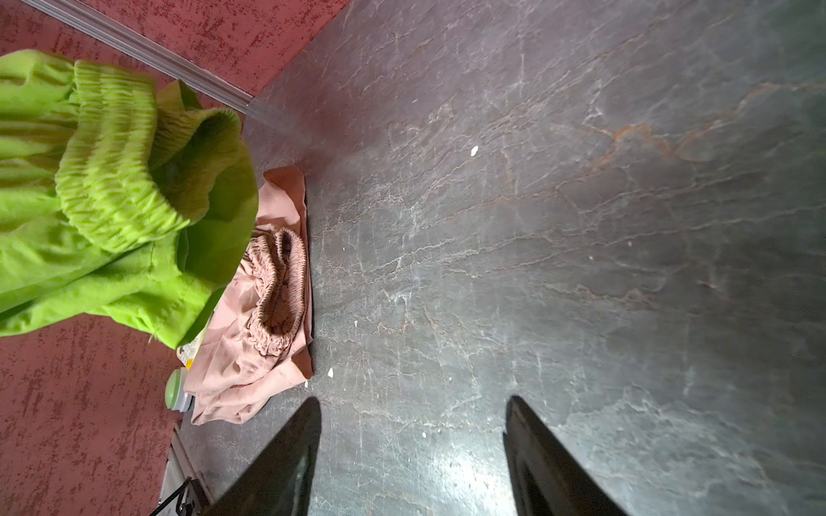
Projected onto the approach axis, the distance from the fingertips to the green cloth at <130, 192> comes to 10.0 centimeters.
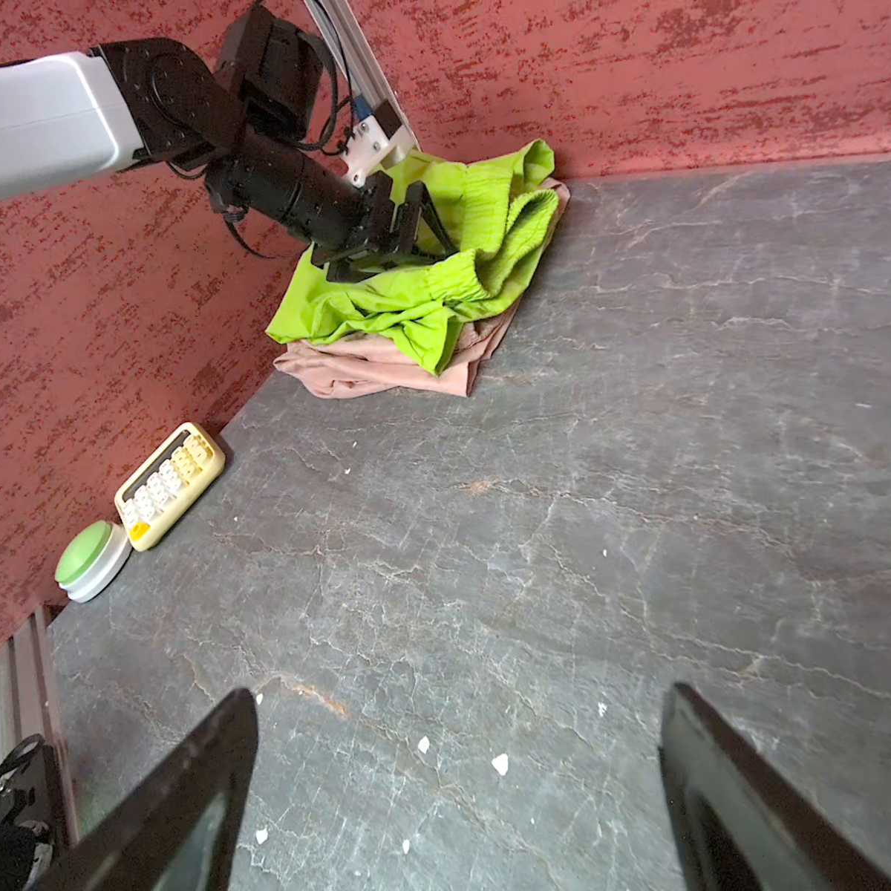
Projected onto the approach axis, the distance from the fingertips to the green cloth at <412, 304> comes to 39.2 centimeters.
